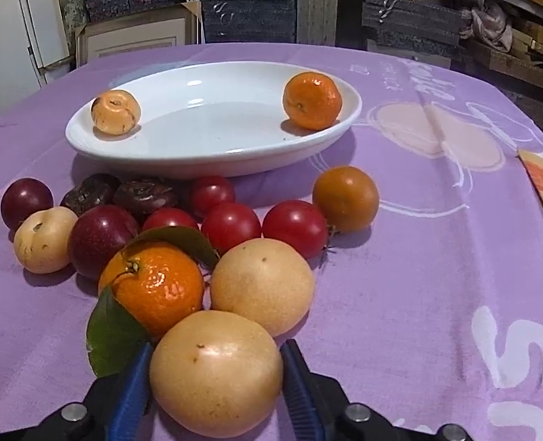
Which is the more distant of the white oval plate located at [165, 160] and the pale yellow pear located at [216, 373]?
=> the white oval plate
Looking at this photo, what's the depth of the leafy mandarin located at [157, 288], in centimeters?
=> approximately 12.2 centimeters
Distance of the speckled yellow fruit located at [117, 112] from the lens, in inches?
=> approximately 10.7 inches
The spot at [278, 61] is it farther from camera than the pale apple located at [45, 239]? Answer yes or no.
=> yes
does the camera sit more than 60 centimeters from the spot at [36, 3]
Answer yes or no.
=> yes
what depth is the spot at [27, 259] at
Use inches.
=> approximately 6.0 inches
